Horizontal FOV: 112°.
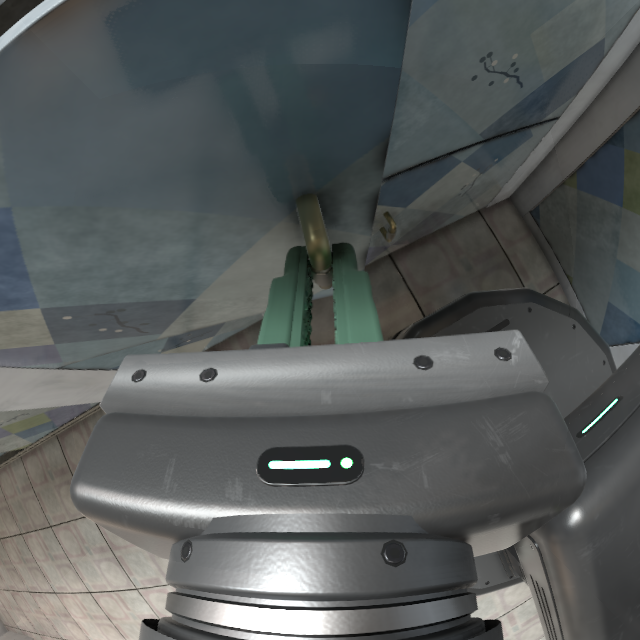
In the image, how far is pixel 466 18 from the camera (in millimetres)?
149

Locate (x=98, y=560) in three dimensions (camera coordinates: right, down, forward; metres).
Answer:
(-0.704, 0.764, 0.665)

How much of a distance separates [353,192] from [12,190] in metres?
0.14

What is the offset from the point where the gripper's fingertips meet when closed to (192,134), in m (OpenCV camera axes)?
(-0.038, -0.025, -0.081)

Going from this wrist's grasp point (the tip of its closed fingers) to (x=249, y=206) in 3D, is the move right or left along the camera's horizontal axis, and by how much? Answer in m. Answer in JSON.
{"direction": "left", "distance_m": 0.031}

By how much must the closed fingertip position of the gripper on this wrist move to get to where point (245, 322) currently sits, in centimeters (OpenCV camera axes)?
(-15.5, 3.4, 50.3)

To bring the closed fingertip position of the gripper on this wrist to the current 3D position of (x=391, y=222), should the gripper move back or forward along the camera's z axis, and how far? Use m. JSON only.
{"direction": "forward", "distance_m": 0.300}

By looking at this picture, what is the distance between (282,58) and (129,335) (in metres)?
0.31

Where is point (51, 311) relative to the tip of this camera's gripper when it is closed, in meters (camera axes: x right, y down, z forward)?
(-0.184, 0.023, 0.009)

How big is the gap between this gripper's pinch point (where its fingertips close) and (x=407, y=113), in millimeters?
200

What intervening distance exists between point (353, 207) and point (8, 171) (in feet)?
0.48

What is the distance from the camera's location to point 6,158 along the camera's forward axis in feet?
0.18

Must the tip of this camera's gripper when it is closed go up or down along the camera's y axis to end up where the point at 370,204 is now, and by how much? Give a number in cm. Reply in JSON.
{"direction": "up", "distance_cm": 2.9}

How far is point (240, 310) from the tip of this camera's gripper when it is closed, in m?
0.17

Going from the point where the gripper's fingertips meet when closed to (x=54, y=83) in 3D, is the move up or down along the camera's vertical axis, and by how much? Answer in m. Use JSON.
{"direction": "up", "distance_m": 0.025}

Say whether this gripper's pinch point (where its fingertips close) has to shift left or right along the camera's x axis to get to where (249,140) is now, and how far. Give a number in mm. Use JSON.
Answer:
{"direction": "left", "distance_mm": 23}

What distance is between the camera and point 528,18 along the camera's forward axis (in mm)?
151

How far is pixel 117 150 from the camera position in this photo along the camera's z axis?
0.244ft

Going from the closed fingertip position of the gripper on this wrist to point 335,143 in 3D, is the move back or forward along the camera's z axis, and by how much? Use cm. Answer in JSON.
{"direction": "back", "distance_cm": 6.0}

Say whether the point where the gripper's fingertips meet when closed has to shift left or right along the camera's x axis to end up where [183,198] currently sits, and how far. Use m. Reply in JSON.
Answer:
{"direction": "left", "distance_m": 0.053}
